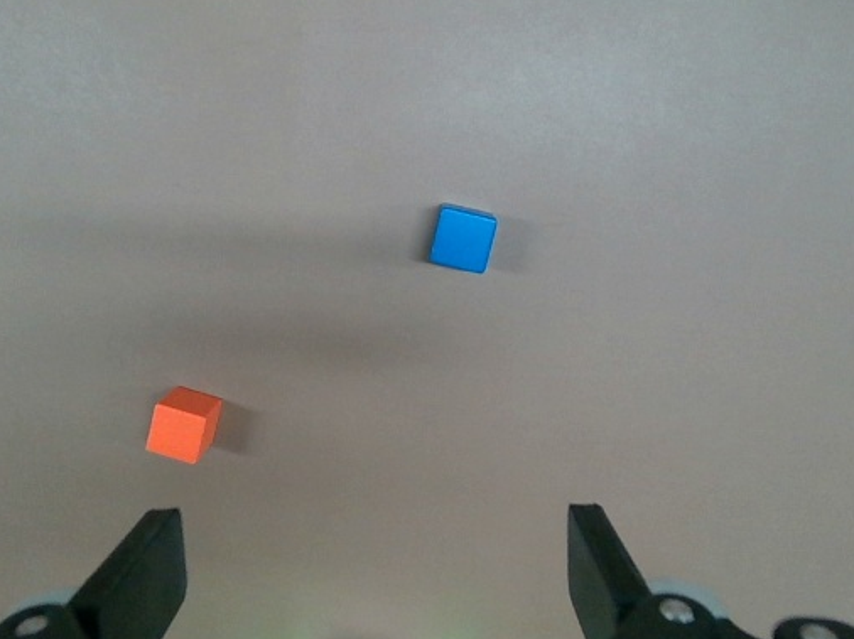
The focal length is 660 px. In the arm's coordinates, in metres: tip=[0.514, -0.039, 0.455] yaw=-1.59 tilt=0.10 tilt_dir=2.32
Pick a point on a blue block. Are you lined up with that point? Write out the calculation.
Blue block: pixel (461, 247)
Spot straight below the gripper: (435, 261)
Gap right in the picture ≈ 0.023 m
Gap up in the picture ≈ 0.012 m
Picture right, in the arm's axes = (cos(yaw), sin(yaw)) = (cos(-1.59), sin(-1.59)) = (-0.019, -1.000)
Picture up, in the arm's axes = (-sin(yaw), cos(yaw)) = (1.000, -0.019)
Move = gap right · picture right + gap up · picture up = 0.023 · (-0.019, -1.000) + 0.012 · (1.000, -0.019) = (0.012, -0.023) m
New position = tip + move = (0.514, -0.039) + (0.012, -0.023) = (0.526, -0.062) m
Length of the move = √(0.012² + (-0.023)²) = 0.026 m
Lined up (within 0.02 m)? 0.026 ≥ 0.02, so no
